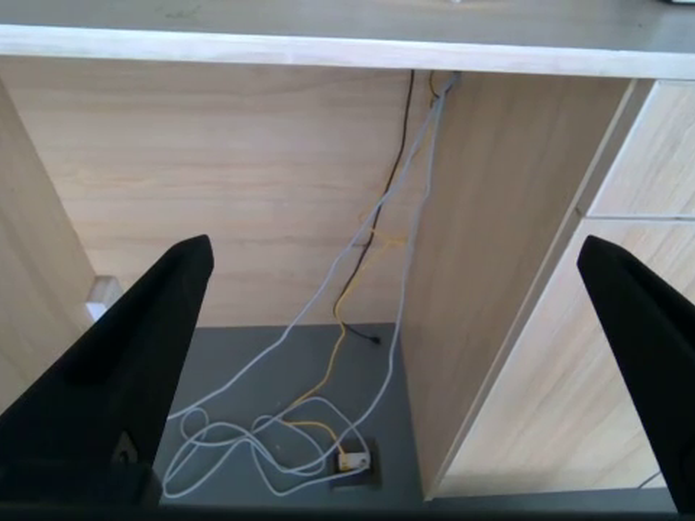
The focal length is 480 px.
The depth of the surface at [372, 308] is 123.8 centimeters.
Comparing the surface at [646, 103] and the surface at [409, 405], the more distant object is the surface at [409, 405].
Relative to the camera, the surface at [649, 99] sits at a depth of 34.1 centimeters.
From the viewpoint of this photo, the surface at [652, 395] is 9.6 centimeters away.
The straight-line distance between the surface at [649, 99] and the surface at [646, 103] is 0.3 centimeters.
